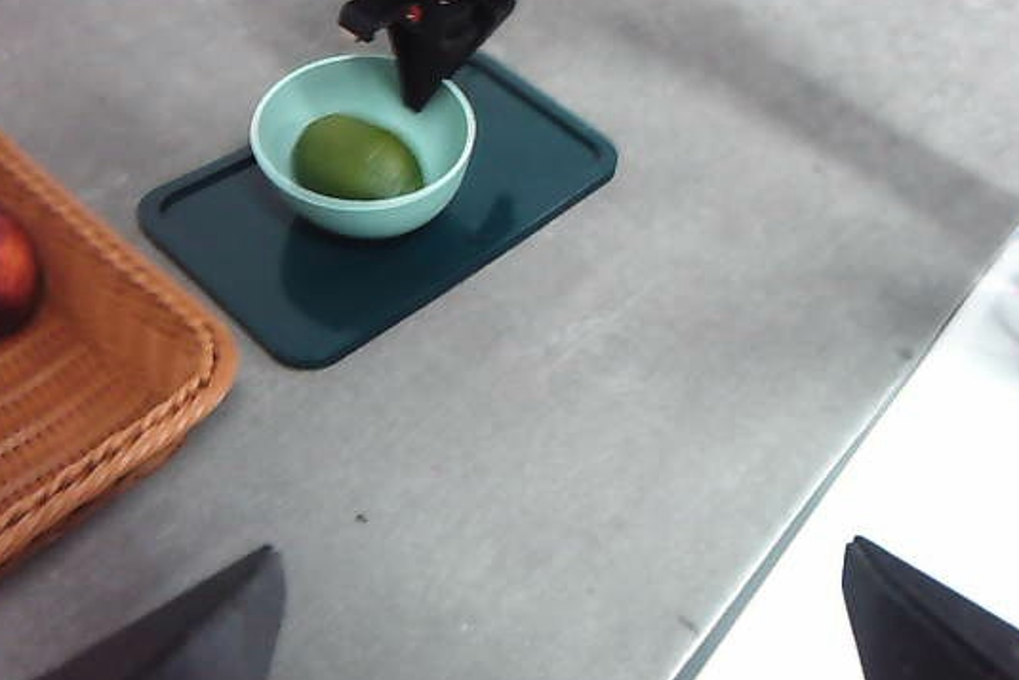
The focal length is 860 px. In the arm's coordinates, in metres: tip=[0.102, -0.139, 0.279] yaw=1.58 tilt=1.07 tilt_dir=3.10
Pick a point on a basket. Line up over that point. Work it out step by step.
Basket: at (58, 378)
Going straight down, the gripper lands: below the picture
Offset right in the picture ≈ -0.231 m
Offset up in the picture ≈ 0.213 m
Picture right, in the arm's axes = (cos(yaw), sin(yaw)) = (cos(1.58), sin(1.58)) = (-0.009, 1.000)
Picture up, in the arm's axes = (-sin(yaw), cos(yaw)) = (-1.000, -0.009)
Move = offset right × picture right + offset up × picture up = -0.231 × (-0.009, 1.000) + 0.213 × (-1.000, -0.009) = (-0.211, -0.233) m
Target = tip + move = (0.102, -0.139) + (-0.211, -0.233) = (-0.109, -0.372) m
Length of the move = √((-0.211)² + (-0.233)²) = 0.314 m
Lined up before the move (within 0.02 m)? 0.314 ≥ 0.02, so no
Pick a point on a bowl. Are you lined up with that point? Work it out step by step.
Bowl: at (364, 149)
Going straight down, the gripper lands: below the picture
Offset right in the picture ≈ -0.098 m
Offset up in the picture ≈ 0.347 m
Picture right, in the arm's axes = (cos(yaw), sin(yaw)) = (cos(1.58), sin(1.58)) = (-0.009, 1.000)
Picture up, in the arm's axes = (-sin(yaw), cos(yaw)) = (-1.000, -0.009)
Move = offset right × picture right + offset up × picture up = -0.098 × (-0.009, 1.000) + 0.347 × (-1.000, -0.009) = (-0.346, -0.101) m
Target = tip + move = (0.102, -0.139) + (-0.346, -0.101) = (-0.244, -0.240) m
Length of the move = √((-0.346)² + (-0.101)²) = 0.360 m
Lined up (within 0.02 m)? 0.360 ≥ 0.02, so no
